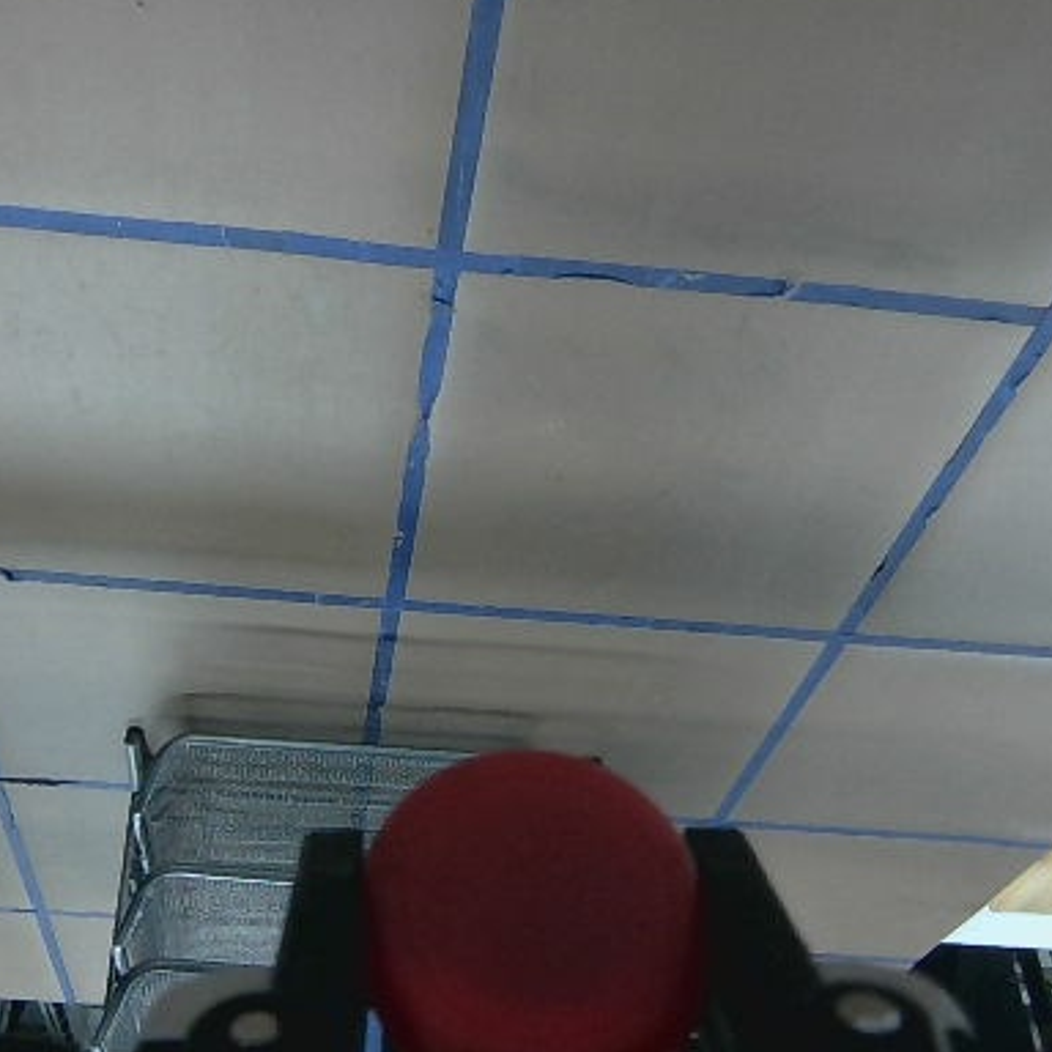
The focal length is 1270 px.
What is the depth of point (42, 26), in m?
0.41
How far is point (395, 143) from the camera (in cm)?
44.1
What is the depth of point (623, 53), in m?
0.41
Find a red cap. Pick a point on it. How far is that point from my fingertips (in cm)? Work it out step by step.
Where the fingertips would meet: pixel (520, 901), depth ≈ 16.0 cm
Red cap: pixel (538, 968), depth ≈ 12.7 cm
Ahead = object depth - fingertip depth = 12.7 - 16.0 = -3.3 cm
Right of the fingertips ≈ -0.1 cm
Down from the fingertips ≈ -0.5 cm
Straight-line distance = √(ahead² + right² + down²) = √((-3.3)² + (-0.1)² + (-0.5)²) = 3.3 cm
